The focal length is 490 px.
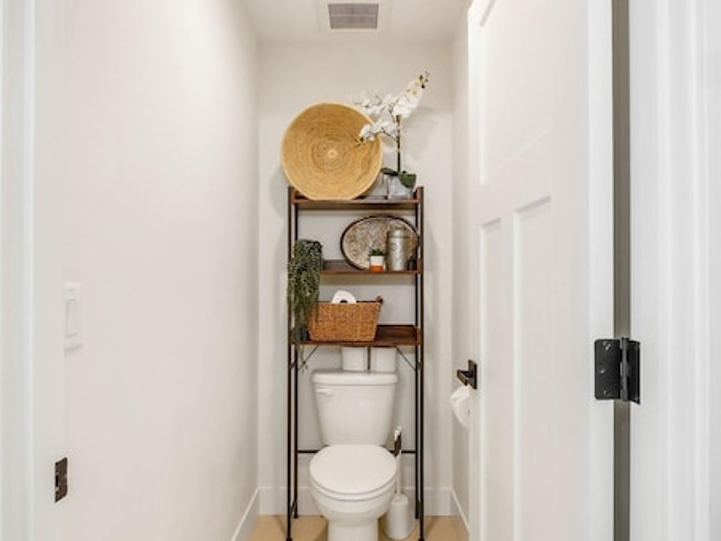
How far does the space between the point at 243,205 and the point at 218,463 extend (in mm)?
1092

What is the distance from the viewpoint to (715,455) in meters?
0.58

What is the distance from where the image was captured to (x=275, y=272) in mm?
2519

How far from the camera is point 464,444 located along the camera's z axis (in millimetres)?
2225

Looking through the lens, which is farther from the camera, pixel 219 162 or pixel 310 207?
pixel 310 207

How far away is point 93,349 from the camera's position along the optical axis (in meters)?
0.96

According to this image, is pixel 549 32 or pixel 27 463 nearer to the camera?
pixel 27 463

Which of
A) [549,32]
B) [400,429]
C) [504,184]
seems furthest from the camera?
[400,429]

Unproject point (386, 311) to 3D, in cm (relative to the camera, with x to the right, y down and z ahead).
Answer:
(13, 21, 251)

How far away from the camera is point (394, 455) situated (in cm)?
216

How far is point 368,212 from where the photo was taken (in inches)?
98.0

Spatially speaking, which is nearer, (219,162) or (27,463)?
(27,463)

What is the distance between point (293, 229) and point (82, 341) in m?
1.51

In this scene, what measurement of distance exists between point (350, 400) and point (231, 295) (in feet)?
2.40

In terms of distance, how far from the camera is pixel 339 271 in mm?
2313

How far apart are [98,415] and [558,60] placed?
3.51 feet

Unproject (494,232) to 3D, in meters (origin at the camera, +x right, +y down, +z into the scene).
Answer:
(0.33, -0.09, 1.22)

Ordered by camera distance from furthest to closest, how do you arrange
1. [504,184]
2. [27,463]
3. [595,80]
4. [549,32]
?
[504,184] → [549,32] → [595,80] → [27,463]

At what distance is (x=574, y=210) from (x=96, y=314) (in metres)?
0.90

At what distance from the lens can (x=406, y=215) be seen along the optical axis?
2498 mm

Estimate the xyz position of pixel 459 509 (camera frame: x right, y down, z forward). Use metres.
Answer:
(0.46, 1.12, 2.26)

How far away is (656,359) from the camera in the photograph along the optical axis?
0.64 metres

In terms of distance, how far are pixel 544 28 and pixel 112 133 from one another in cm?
88
